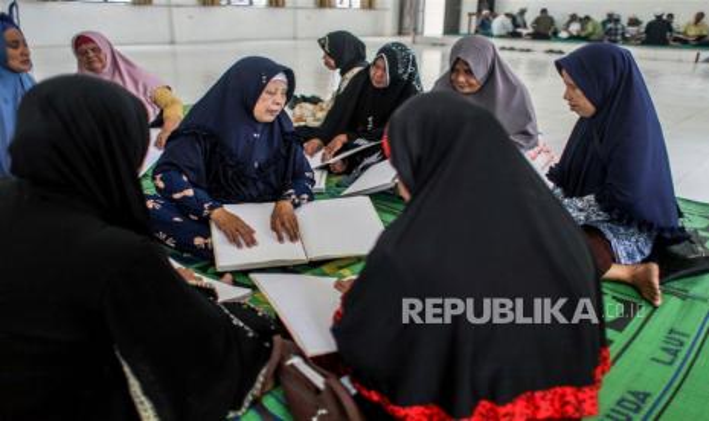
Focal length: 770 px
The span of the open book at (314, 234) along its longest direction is 53 cm.
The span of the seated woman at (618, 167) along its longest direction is 80 cm.
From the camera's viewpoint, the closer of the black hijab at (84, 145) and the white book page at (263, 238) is the black hijab.
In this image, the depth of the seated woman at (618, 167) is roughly 233 cm.
